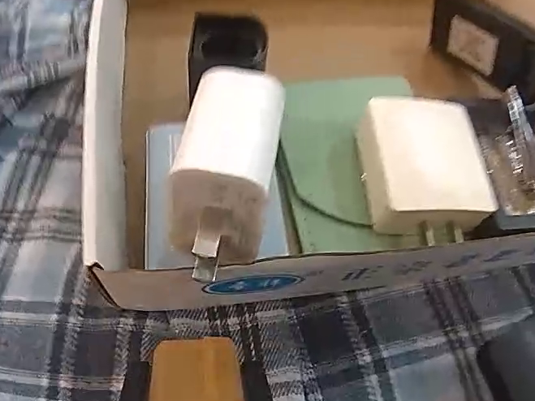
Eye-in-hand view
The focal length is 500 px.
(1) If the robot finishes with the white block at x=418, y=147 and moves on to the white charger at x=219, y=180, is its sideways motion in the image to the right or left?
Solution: left
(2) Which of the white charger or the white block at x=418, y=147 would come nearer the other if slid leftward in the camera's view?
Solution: the white block
